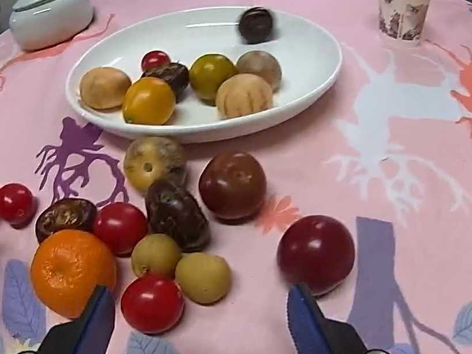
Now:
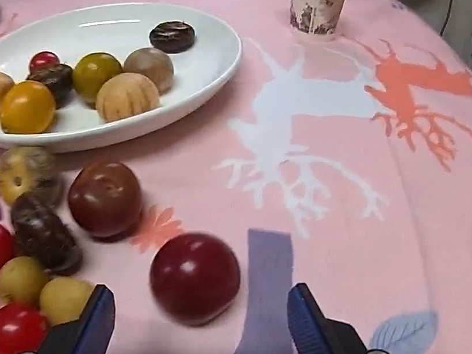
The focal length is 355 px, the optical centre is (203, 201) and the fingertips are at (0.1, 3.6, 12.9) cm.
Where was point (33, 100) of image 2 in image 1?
[155, 95]
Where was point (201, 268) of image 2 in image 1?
[326, 245]
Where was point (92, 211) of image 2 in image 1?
[224, 195]
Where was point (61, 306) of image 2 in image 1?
[198, 277]
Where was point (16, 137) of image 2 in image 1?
[141, 127]
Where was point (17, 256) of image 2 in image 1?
[151, 233]
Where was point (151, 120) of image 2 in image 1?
[270, 117]
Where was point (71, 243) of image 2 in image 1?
[205, 223]
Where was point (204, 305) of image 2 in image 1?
[326, 278]
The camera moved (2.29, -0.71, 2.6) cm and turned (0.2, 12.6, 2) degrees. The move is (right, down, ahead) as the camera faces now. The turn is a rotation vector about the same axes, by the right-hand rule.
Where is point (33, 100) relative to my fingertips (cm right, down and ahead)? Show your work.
Same point in image 1: (155, 95)
Lens distortion: too large to triangulate
Estimated depth ≈ 20.8 cm
Right of the camera ≈ -11.2 cm
Down from the camera ≈ -6.7 cm
Offset = (right, down, depth) - fingertips = (-11.2, -6.7, 20.8) - (0.1, 3.6, 12.9) = (-11.3, -10.3, 7.9) cm
Between the fingers? no
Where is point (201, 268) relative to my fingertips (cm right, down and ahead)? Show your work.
Same point in image 1: (326, 245)
Lens distortion: too large to triangulate
Estimated depth ≈ 13.8 cm
Right of the camera = (x - centre x) * depth / focal length = (201 - 203) * 13.8 / 355 = -0.1 cm
Down from the camera = (y - centre y) * depth / focal length = (268 - 201) * 13.8 / 355 = 2.6 cm
Offset = (right, down, depth) - fingertips = (-0.1, 2.6, 13.8) - (0.1, 3.6, 12.9) = (-0.2, -1.0, 0.9) cm
Between the fingers? maybe
